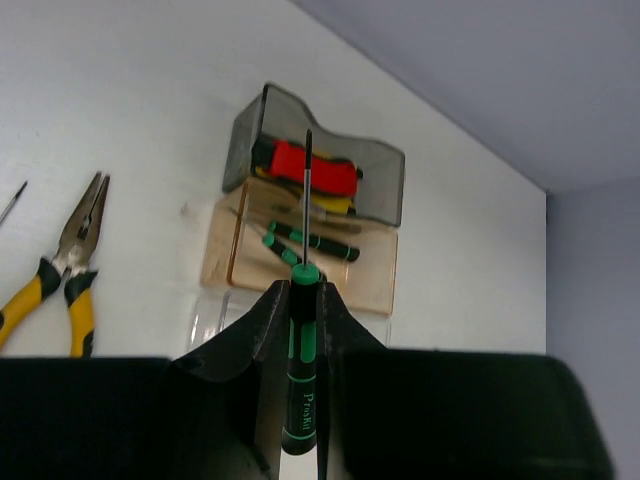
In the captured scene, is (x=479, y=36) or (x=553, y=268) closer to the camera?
(x=479, y=36)

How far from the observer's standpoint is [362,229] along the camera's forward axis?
1.258ft

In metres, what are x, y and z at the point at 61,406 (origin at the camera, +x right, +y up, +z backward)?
(-0.021, -0.013, -0.031)

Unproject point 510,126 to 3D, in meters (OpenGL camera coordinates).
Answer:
(0.296, 0.182, -0.589)

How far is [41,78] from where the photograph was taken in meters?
0.266

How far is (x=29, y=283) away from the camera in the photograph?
241mm

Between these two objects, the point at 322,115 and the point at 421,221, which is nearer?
the point at 322,115

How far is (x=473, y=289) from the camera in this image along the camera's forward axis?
0.542 metres

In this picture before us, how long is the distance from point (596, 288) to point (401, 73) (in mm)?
506

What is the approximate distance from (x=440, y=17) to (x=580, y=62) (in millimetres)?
179

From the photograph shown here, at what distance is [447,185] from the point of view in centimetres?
53.6

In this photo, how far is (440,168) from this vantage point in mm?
531

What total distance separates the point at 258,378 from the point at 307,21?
439mm

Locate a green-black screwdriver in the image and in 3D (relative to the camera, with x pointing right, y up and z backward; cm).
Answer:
(302, 345), at (-0.5, -3.8, -15.2)

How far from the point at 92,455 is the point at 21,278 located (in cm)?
27.6

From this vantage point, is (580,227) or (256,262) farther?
(580,227)

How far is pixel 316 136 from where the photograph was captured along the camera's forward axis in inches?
13.77

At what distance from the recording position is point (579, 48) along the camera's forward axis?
1.434ft

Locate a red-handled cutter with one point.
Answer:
[317,166]
